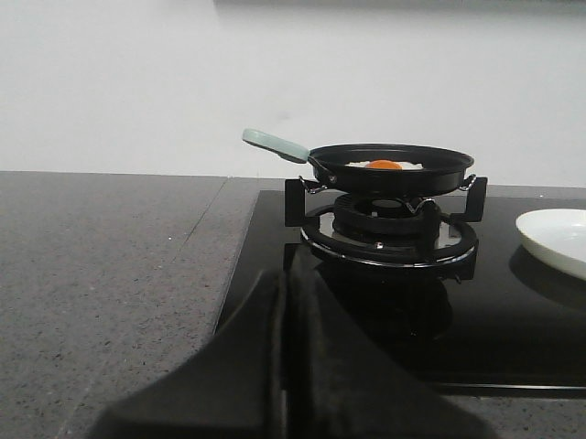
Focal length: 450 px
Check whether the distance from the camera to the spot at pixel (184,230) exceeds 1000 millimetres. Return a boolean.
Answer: False
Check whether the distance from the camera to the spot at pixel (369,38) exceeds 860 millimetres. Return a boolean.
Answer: False
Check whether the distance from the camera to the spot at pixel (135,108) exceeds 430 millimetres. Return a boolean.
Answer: True
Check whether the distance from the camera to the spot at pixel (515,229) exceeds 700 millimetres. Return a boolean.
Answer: False
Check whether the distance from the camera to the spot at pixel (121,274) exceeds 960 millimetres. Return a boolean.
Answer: False
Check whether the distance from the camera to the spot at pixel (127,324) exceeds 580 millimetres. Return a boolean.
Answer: False
